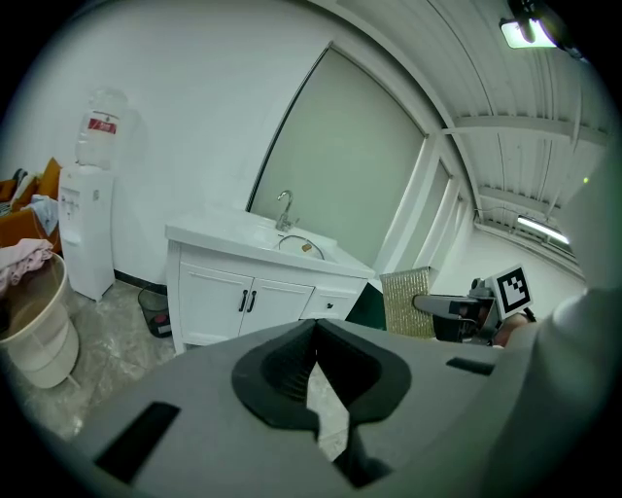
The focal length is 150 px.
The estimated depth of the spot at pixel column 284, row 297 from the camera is 66.5 cm.
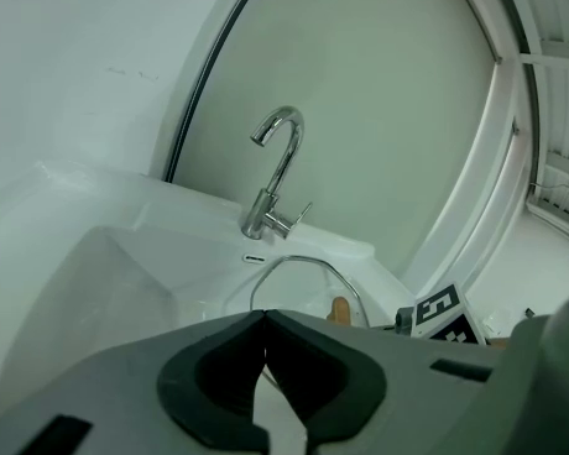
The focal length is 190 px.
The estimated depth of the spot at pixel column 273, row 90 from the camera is 46.7 cm.
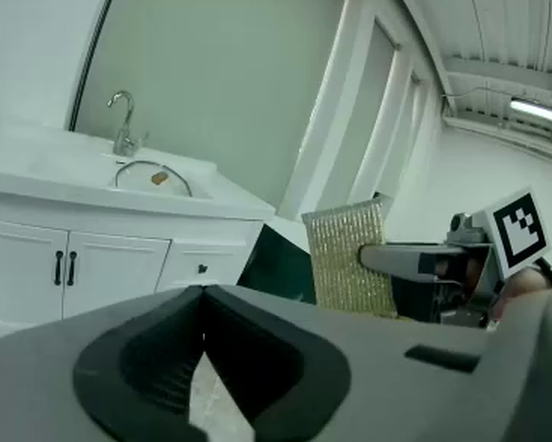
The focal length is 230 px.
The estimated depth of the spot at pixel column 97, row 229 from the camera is 46.9 cm.
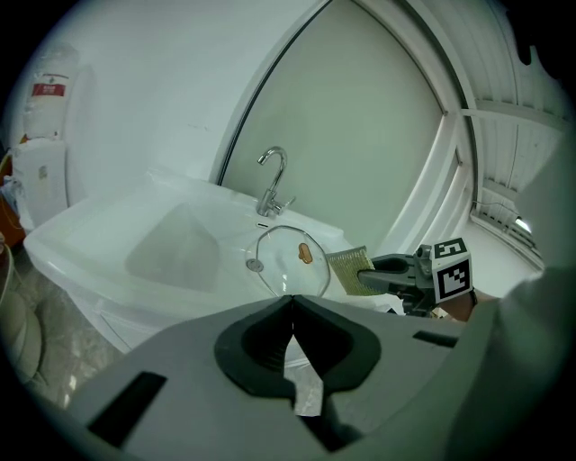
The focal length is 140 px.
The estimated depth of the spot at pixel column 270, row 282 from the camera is 46.2 cm.
